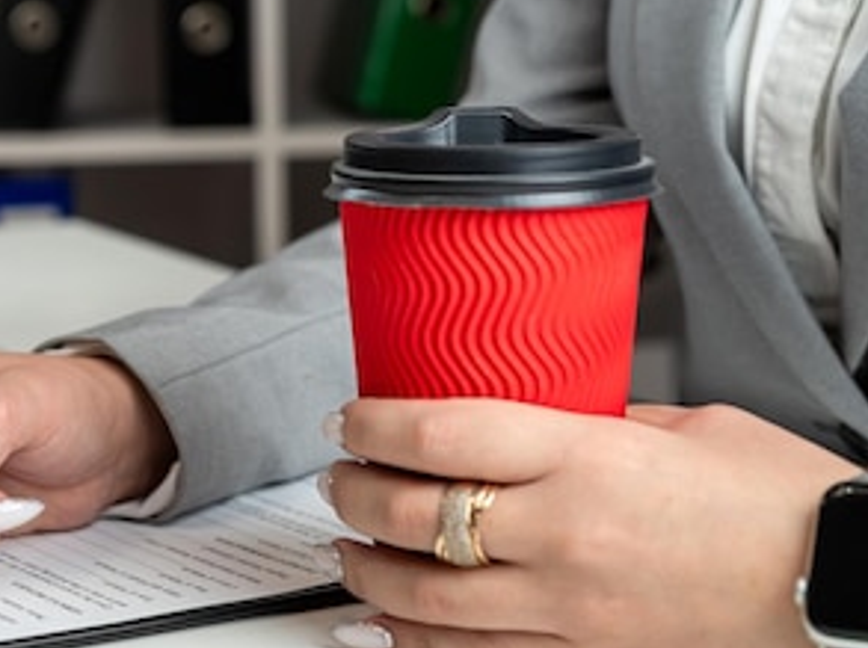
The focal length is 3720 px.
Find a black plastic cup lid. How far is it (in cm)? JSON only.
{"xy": [493, 164], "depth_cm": 101.7}
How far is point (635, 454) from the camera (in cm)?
103.4
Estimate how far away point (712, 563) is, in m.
1.026
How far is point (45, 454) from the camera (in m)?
1.190
